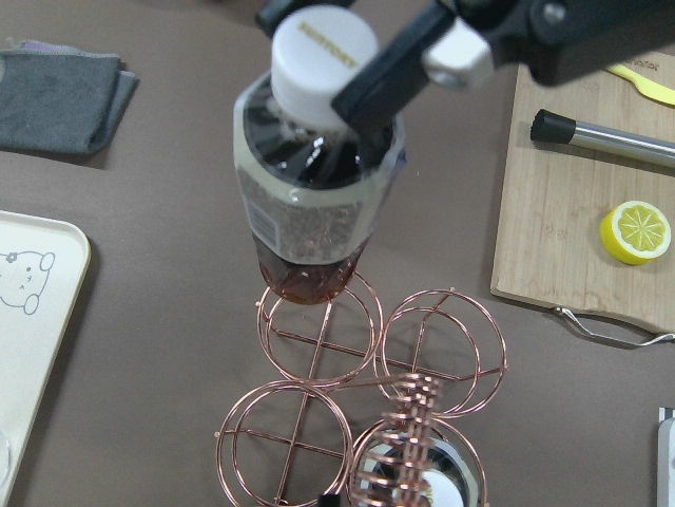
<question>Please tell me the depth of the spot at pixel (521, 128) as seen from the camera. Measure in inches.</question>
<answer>20.5</answer>
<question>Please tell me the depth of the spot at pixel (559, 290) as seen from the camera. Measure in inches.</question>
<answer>18.3</answer>
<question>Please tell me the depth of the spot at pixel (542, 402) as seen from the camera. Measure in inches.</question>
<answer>17.3</answer>
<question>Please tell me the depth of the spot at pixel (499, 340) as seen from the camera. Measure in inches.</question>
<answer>17.9</answer>
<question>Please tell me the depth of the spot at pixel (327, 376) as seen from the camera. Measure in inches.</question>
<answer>17.2</answer>
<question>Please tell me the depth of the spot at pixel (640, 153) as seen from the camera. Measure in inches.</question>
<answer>19.7</answer>
